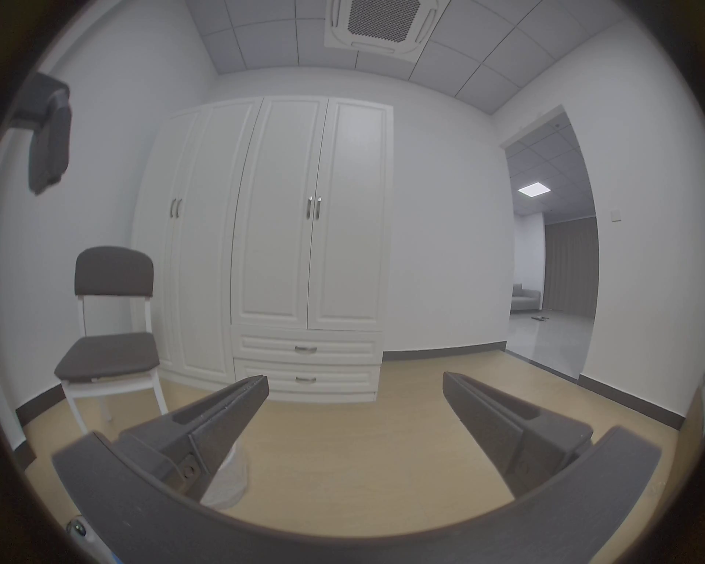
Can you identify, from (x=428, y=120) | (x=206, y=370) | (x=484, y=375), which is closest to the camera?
(x=206, y=370)

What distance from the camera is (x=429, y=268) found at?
1558mm

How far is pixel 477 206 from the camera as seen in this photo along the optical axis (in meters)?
1.59

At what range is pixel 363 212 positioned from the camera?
0.92 meters

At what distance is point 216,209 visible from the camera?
0.82m

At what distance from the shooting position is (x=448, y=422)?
0.79 m

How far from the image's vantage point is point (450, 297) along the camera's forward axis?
1604 mm

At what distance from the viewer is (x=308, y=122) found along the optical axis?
848 millimetres

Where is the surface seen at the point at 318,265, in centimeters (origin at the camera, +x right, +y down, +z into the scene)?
(-16.5, -8.4, 90.9)

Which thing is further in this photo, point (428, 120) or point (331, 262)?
point (428, 120)

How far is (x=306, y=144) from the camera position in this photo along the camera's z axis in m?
0.86

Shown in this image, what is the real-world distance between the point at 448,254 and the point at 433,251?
0.16m

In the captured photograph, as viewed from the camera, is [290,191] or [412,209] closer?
[290,191]

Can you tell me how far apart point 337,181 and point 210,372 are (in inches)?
49.38

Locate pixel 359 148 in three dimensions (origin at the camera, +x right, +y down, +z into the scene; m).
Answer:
(0.039, -0.720, 0.896)

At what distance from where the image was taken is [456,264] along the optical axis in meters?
1.59

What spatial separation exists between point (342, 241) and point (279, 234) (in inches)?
12.18

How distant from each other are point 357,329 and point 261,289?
0.52 metres

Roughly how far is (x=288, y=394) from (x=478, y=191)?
2.33 meters

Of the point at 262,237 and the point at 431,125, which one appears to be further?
the point at 431,125

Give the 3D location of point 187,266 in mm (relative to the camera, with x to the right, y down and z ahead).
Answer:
(-875, -84, 813)

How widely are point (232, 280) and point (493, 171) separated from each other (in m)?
2.60

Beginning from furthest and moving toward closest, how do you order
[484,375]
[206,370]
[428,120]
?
[428,120]
[484,375]
[206,370]
